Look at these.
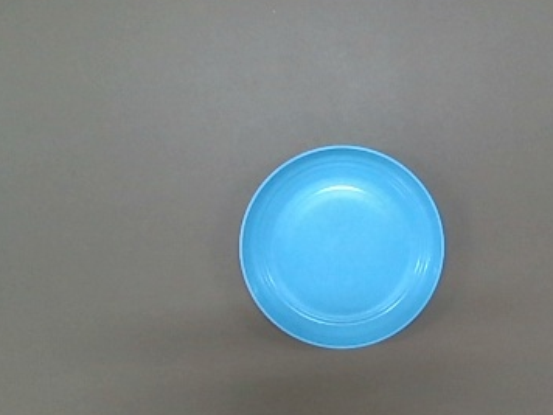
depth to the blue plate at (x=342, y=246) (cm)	59.4
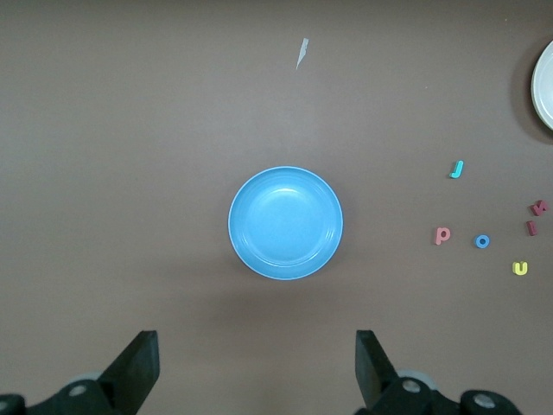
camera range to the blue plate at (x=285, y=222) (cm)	59.6
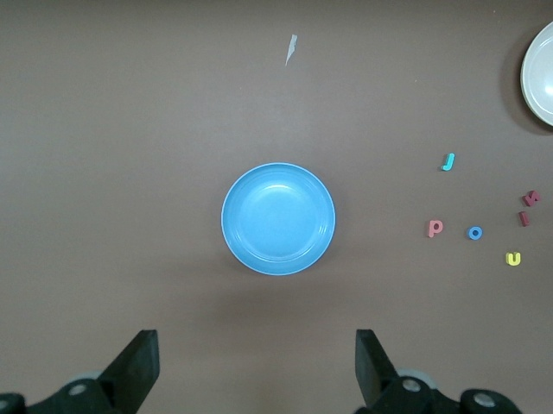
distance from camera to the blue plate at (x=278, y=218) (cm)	59.9
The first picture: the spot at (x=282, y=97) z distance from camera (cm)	59.6
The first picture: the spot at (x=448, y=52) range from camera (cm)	58.1
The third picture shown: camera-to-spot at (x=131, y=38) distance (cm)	56.4
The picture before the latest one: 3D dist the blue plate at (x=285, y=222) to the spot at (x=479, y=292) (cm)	39.1
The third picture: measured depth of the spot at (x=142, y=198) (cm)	59.2
